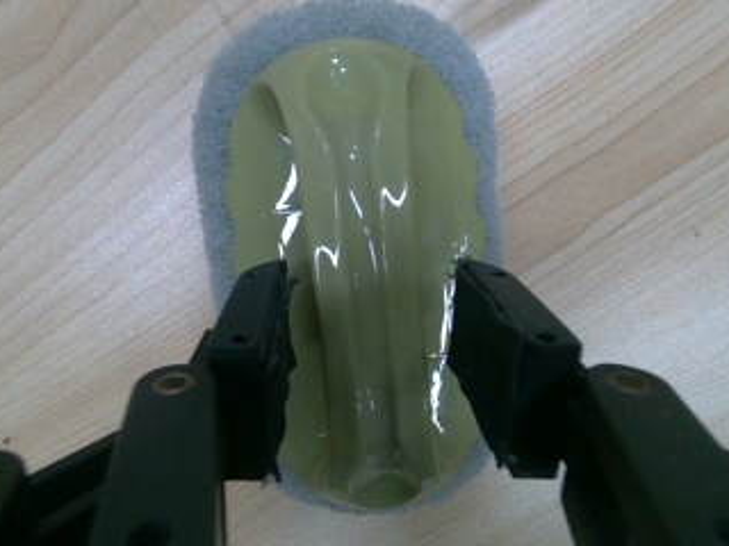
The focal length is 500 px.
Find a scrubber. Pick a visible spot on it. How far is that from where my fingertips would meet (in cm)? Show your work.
Where the fingertips would meet: pixel (363, 306), depth ≈ 11.4 cm
Scrubber: pixel (347, 126), depth ≈ 9.0 cm
Forward = object depth - fingertip depth = 9.0 - 11.4 = -2.4 cm
Right of the fingertips ≈ -0.5 cm
Down from the fingertips ≈ -3.4 cm
Distance = sqrt(forward^2 + right^2 + down^2) = sqrt((-2.4)^2 + (-0.5)^2 + (-3.4)^2) = 4.2 cm
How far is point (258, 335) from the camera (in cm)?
7.5
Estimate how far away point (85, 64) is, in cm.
14.7
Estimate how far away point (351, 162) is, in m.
0.091
